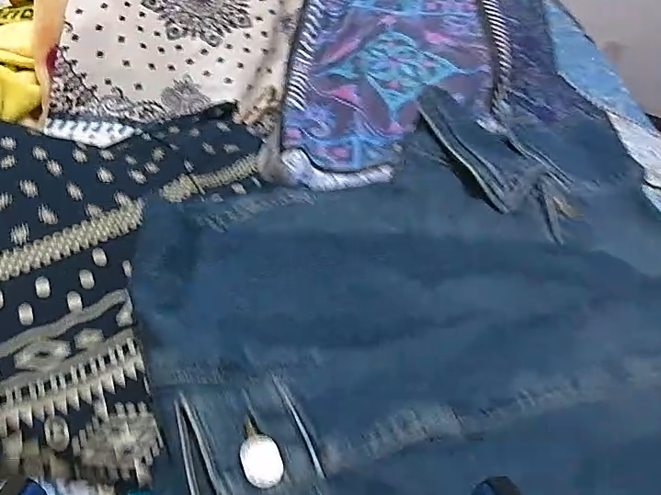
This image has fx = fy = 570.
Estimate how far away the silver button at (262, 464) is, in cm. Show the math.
Real size ≈ 2.3 cm
Endpoints: (253, 434), (270, 487)
Size in the image = √((270 - 253)² + (487 - 434)²) = 56 px
Depth = focal length · real size / size in the image = 570 · 2.3 / 56 = 23.4 cm
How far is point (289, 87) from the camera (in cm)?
45.1
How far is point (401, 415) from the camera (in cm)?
24.3
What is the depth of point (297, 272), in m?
0.28
